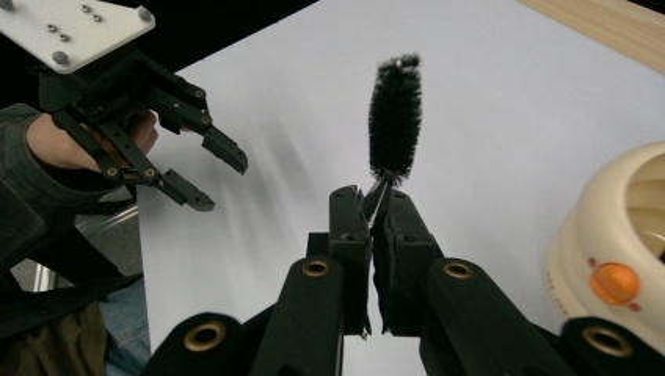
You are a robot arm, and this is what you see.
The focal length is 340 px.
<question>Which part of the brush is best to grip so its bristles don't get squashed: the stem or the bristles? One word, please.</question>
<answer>Stem</answer>
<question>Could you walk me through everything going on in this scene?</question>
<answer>A black gripper is holding a small brush with dark bristles above a white tabletop. To the left, a person's hand is in another black gripper device with a white plate on top. On the right sits a rounded cream object with an orange knob-like part on its side.</answer>
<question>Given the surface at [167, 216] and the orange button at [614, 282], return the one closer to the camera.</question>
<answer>orange button at [614, 282]</answer>
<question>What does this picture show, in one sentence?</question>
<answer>A black two-fingered gripper holds up a dark bristled brush over a white table, with a second gripper on the left and a cream rounded object on the right.</answer>
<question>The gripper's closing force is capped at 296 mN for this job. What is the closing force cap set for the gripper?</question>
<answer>296 mN</answer>
